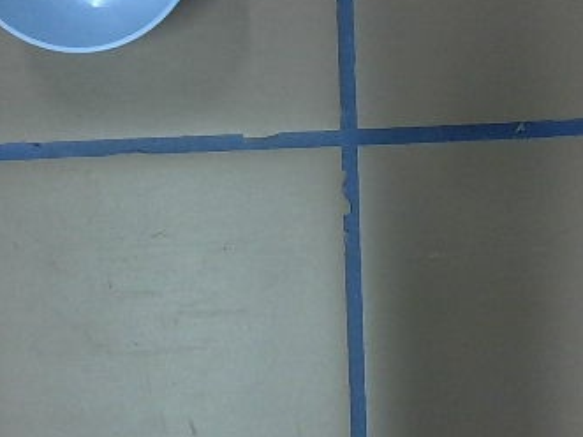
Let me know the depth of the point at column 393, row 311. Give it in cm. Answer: About 50.8 cm.
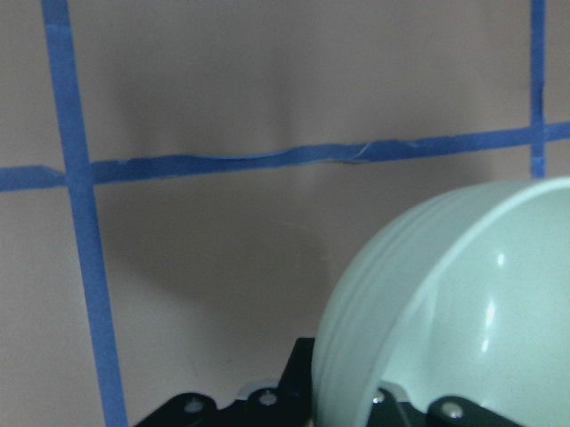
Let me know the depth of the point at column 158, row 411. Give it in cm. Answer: About 10.6 cm.
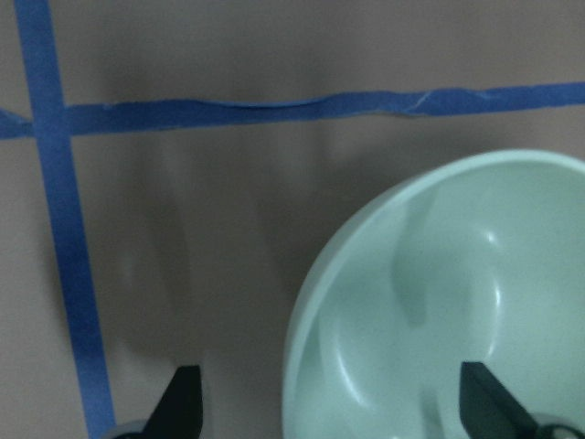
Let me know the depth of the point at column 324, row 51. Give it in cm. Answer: About 15.7 cm.
